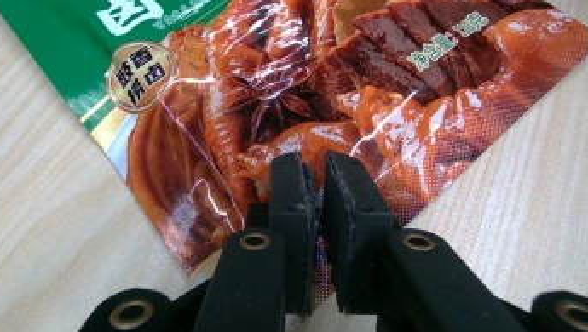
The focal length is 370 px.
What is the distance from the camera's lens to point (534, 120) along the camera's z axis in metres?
0.131

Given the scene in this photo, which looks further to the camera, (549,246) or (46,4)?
(46,4)

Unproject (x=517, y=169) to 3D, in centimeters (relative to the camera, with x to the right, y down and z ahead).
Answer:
(7.3, 0.1, 12.3)

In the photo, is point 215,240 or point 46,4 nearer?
point 215,240

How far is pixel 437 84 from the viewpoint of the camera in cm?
12.6

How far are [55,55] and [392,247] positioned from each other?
0.139 m

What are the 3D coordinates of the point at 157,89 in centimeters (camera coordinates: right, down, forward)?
(-4.6, -2.6, 12.3)

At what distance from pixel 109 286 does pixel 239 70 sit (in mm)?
78

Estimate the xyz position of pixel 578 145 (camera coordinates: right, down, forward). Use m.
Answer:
(0.096, -0.007, 0.127)

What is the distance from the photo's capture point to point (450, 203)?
0.387 ft

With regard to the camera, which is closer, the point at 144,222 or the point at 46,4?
the point at 144,222

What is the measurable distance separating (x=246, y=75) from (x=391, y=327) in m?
0.088

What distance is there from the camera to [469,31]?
138 millimetres

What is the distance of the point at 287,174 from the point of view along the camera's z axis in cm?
8.6

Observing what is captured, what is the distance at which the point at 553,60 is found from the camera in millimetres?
133

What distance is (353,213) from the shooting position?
0.073 m

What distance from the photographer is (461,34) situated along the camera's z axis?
0.448ft

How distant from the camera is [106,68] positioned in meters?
0.130

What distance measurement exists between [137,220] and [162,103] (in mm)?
39

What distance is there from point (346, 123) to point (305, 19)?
4.5cm
